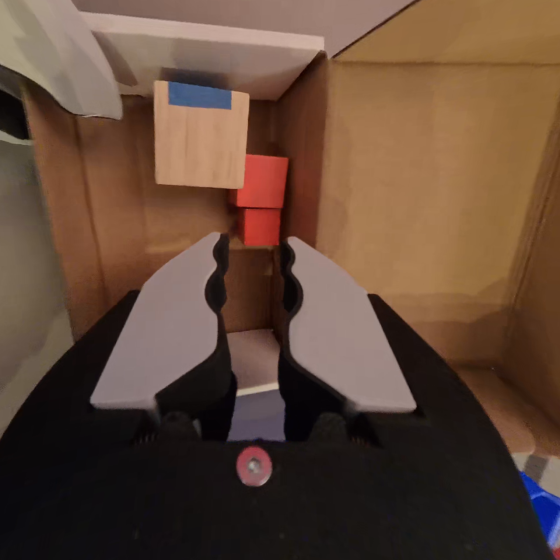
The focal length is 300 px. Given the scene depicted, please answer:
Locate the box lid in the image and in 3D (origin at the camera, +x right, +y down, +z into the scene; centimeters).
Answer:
[454,196], at (7.6, -3.8, 13.8)

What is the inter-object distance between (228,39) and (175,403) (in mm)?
111

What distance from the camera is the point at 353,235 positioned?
0.14 meters

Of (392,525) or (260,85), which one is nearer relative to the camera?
(392,525)

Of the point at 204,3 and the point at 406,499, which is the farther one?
the point at 204,3

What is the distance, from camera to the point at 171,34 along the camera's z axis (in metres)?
0.09

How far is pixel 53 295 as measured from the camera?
0.505 feet

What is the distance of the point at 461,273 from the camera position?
157 millimetres

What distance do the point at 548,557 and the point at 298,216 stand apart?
0.404ft

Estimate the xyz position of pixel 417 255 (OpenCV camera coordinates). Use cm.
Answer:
(6.5, -1.3, 14.9)

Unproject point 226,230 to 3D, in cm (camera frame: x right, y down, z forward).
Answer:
(-3.3, -3.0, 17.1)

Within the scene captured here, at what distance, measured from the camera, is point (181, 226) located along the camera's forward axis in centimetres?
16.2

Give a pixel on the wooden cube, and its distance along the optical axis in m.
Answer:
(202,134), 0.115 m

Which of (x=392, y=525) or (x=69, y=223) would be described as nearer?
(x=392, y=525)

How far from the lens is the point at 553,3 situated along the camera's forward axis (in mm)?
82

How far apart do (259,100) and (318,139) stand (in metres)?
0.05

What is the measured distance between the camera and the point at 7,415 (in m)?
0.17

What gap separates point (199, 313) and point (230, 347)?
0.10m

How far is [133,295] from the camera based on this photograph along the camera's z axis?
86 mm
